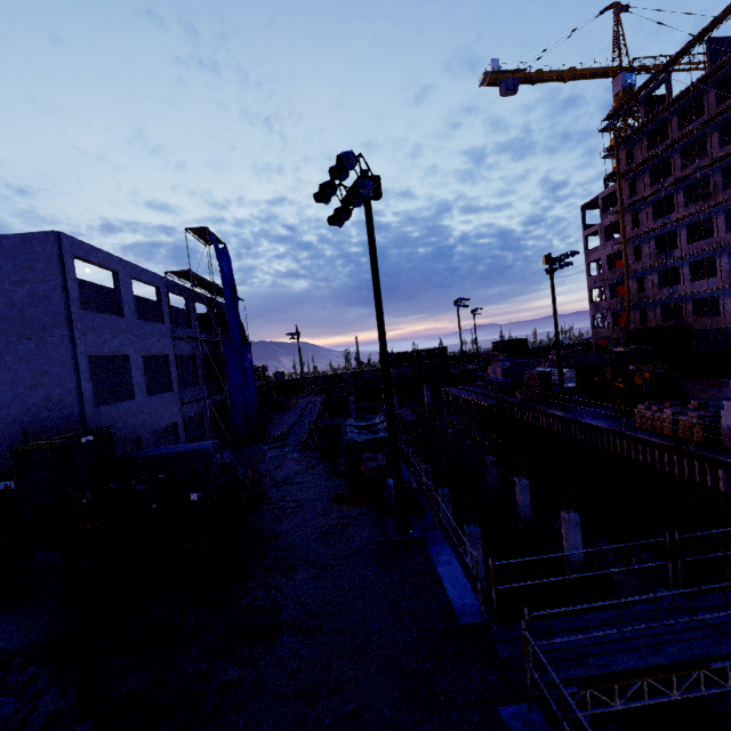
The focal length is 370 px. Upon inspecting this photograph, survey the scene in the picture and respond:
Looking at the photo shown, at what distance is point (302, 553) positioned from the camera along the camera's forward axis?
11.3 m

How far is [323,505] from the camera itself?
14.7 meters

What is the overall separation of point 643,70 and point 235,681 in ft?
298

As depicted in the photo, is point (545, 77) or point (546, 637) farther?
point (545, 77)

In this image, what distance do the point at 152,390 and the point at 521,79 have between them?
70.8 m

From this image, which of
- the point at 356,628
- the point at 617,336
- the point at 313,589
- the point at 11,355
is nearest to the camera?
the point at 356,628

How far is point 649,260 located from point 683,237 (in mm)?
4860

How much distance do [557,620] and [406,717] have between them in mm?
3653

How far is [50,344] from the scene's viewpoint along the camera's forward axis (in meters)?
14.0

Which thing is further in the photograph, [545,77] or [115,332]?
[545,77]

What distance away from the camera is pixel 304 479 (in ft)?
58.1

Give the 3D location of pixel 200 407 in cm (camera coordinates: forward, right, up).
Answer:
(2544, -1149, -290)

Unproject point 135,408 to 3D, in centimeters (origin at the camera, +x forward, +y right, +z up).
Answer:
(1769, -1114, -207)

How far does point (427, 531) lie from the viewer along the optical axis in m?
11.6

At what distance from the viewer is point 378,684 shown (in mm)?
6406

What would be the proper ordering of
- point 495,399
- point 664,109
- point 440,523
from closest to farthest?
point 440,523
point 495,399
point 664,109

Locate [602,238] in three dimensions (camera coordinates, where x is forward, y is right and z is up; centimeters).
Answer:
(5188, 3364, 1808)

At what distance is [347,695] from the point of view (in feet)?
20.4

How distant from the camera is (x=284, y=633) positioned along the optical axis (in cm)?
791

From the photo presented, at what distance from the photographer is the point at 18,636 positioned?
345 inches

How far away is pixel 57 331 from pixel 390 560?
14.7 meters

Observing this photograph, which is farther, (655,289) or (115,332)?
(655,289)

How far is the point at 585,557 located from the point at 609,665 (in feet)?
52.6
